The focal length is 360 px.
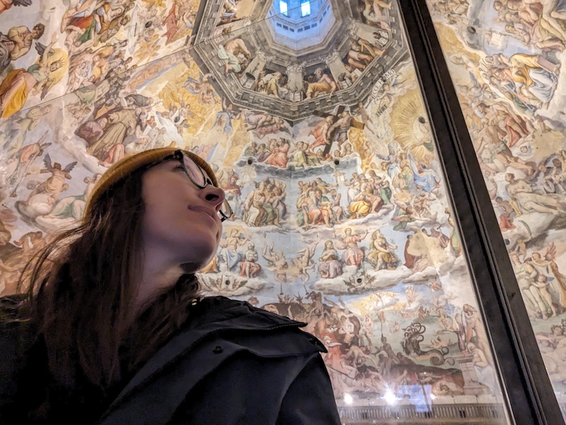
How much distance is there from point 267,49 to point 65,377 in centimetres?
827

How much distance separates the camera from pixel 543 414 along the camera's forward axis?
6.60 feet

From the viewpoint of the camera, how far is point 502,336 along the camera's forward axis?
2.21m

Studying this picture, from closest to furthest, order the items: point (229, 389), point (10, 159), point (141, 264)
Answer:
point (229, 389) → point (141, 264) → point (10, 159)

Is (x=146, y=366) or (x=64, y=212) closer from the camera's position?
(x=146, y=366)

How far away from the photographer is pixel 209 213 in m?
1.56

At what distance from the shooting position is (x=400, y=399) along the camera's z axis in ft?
17.9

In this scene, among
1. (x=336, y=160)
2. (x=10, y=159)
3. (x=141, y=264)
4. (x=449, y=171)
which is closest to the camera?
(x=141, y=264)

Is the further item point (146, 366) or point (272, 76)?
point (272, 76)

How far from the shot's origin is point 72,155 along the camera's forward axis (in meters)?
6.38

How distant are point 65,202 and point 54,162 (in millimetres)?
704

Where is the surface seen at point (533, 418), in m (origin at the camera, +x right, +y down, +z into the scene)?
(1.40, 1.15, 2.00)

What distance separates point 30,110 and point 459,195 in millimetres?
5874

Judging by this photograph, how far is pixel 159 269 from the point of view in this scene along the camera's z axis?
4.91 feet

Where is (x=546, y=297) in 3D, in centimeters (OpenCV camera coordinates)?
(269, 87, 364)

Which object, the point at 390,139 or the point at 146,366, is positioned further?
the point at 390,139

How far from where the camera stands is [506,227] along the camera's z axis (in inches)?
154

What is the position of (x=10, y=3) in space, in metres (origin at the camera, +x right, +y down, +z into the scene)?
(-3.41, -2.61, 4.47)

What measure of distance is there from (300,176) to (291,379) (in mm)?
7747

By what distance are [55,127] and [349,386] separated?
21.5 feet

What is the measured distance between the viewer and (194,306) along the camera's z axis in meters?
1.42

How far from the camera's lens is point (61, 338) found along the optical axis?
1.19 meters

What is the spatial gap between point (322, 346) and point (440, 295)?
5566mm
